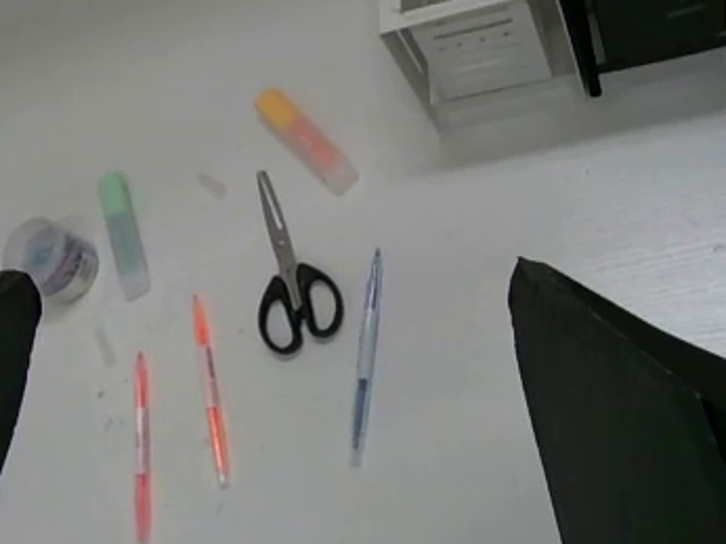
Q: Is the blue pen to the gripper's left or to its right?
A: right
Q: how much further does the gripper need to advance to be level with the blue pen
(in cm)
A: 24.8 centimeters
